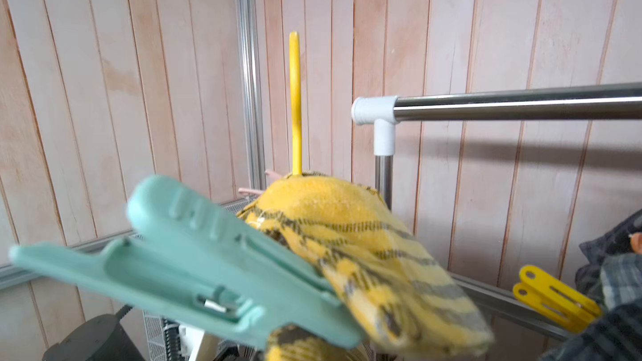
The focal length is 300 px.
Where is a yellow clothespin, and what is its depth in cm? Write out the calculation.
Pixel: (572, 310)
Edge pixels: (546, 316), (565, 284)
Size in pixels = sqrt((565 - 546)^2 + (316 - 284)^2) = 37 px
Physical size ≈ 2.2 cm
Depth = focal length * physical size / size in pixels = 300 * 2.2 / 37 = 17.8 cm
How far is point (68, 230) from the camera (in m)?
0.584
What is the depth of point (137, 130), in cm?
64.5
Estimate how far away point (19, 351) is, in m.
0.556
